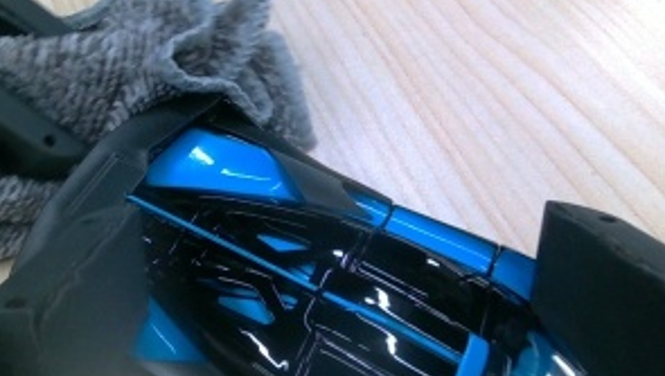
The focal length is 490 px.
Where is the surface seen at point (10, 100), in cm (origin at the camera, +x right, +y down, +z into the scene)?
(-7.4, -2.0, 10.7)

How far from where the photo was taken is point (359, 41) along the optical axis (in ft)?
0.572

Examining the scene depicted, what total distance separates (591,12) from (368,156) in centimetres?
10.6

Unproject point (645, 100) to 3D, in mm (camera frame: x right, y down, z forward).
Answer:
(100, -28, 165)

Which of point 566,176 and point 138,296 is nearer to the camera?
point 138,296

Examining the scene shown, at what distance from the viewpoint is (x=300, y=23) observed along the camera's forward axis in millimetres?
178

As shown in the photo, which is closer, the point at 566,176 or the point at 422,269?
the point at 422,269

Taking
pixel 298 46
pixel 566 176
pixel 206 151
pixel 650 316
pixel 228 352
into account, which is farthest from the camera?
pixel 298 46

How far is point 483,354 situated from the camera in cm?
8.7

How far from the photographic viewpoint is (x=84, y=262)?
6.3 cm

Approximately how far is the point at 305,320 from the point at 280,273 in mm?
11

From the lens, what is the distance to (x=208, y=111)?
4.54 inches

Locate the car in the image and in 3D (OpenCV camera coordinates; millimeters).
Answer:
[327,305], at (-1, 22, 90)

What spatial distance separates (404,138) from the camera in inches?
6.04

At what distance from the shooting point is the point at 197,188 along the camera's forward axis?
0.360 feet

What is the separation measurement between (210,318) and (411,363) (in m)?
0.038

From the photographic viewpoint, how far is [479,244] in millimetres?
110
